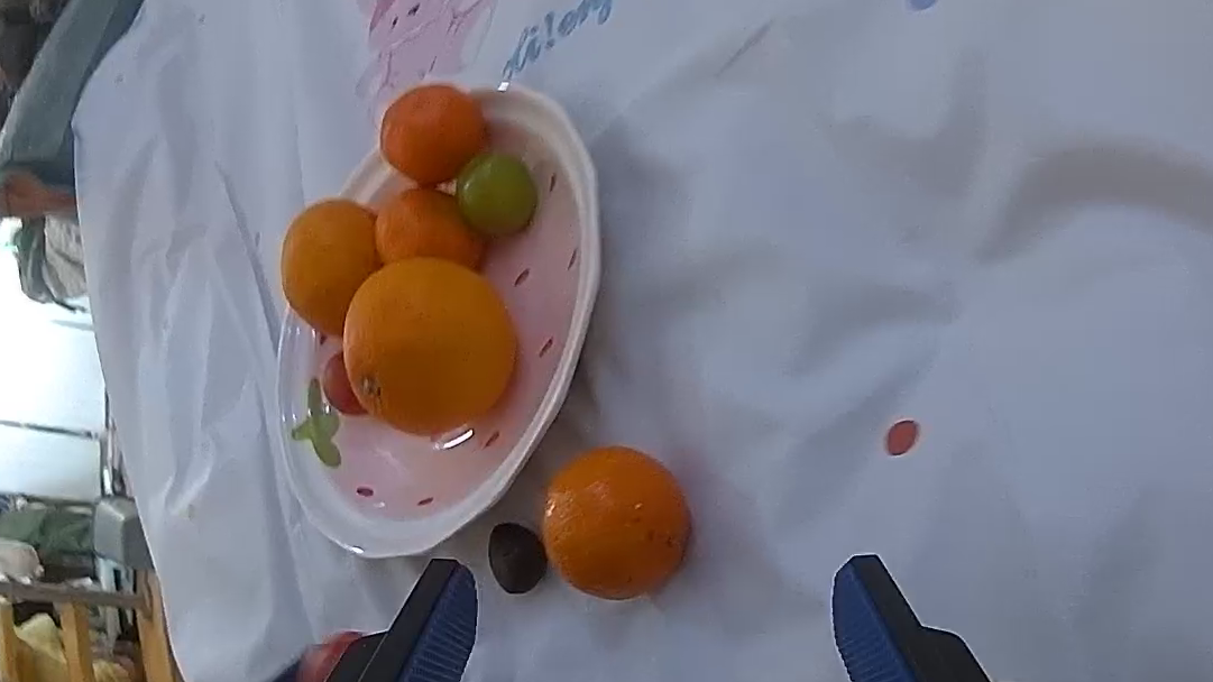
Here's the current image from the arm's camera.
Hit the pink oval plate at 385,490 from its right side, as seen in the image: would it move toward the picture's middle?
A) no
B) yes
Answer: A
If you kept only the pixel columns with index below width / 2, would the part of the pink oval plate at 385,490 still be visible?
A) yes
B) no
Answer: A
